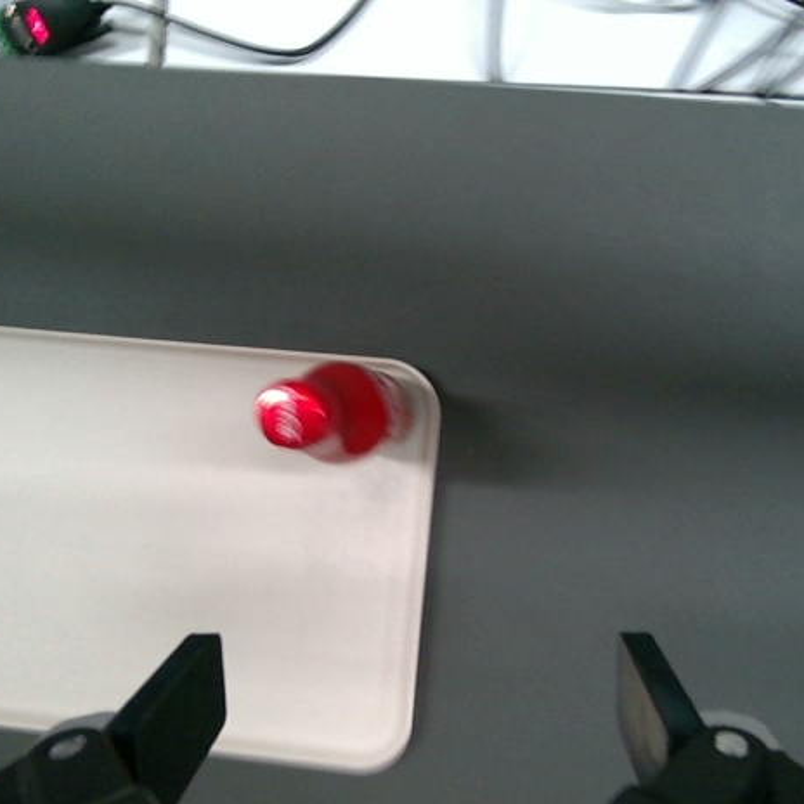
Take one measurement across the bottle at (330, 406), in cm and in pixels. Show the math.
Real size ≈ 4.6 cm
Opposite edges: (316, 368), (351, 459)
Size in pixels = √((351 − 316)² + (459 − 368)²) = 97 px
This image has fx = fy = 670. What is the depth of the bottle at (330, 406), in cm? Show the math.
Depth = focal length × real size / size in pixels = 670 × 4.6 / 97 = 31.8 cm
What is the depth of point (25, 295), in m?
0.454
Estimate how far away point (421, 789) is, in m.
0.441
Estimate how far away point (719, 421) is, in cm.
43.2
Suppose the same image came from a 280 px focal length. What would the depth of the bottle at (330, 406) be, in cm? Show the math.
Depth = focal length × real size / size in pixels = 280 × 4.6 / 97 = 13.3 cm
